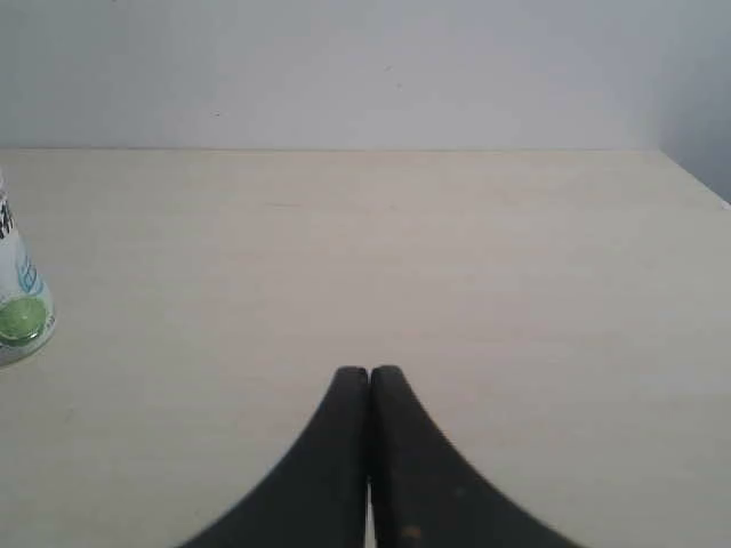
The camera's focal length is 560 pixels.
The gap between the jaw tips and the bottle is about 31.6cm.
